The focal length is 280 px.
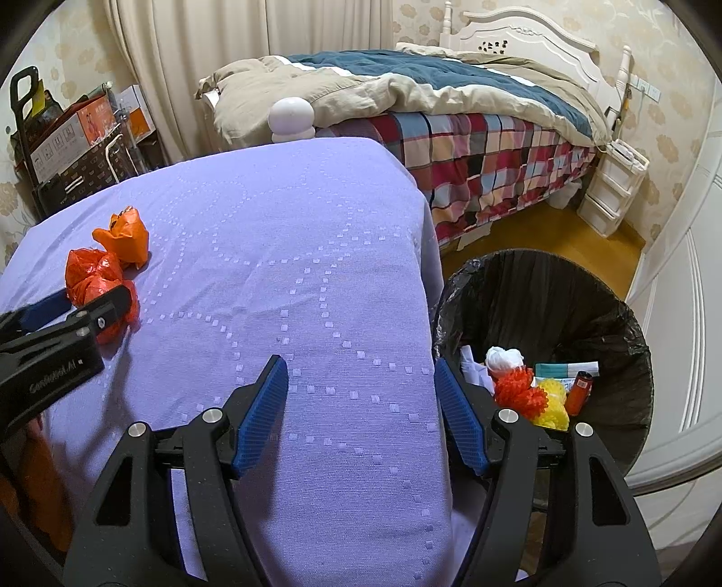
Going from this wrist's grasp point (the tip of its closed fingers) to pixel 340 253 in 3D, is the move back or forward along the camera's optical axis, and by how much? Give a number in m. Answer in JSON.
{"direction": "forward", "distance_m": 0.034}

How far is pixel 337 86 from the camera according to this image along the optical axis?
0.332 meters

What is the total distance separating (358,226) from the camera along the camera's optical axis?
0.179 metres

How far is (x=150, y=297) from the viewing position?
14.6 cm

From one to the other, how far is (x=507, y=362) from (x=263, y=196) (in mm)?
298

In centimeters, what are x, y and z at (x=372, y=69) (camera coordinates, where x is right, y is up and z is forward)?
(2.3, 50.1, 48.1)

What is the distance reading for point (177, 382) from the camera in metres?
0.112

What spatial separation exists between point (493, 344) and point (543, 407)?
0.113 meters

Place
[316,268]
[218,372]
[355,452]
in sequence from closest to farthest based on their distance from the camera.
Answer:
[355,452] < [218,372] < [316,268]

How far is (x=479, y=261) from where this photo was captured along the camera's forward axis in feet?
0.833

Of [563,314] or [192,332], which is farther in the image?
[563,314]

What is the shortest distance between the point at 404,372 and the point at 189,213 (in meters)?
0.215

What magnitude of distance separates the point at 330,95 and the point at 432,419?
0.408 meters

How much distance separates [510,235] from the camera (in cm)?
114.1

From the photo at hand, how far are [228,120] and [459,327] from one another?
1.623 ft

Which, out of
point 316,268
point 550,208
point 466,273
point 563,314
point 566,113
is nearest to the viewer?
point 316,268

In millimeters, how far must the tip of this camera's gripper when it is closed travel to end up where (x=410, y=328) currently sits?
29

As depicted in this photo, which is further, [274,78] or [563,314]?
[274,78]

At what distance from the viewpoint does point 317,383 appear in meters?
0.114

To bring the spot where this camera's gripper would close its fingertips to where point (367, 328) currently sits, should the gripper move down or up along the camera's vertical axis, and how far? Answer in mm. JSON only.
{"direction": "up", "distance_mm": 19}

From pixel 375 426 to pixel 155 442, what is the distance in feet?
0.271

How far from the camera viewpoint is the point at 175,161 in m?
1.416

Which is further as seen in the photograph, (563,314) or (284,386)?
(563,314)

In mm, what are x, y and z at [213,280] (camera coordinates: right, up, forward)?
(-91, 7, 153)

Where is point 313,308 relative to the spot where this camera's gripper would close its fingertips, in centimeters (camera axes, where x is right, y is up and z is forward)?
(-2.5, 2.8, 1.0)

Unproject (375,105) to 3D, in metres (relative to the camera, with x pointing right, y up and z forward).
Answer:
(0.021, 0.280, 0.352)

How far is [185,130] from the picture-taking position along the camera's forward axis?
4.411 ft
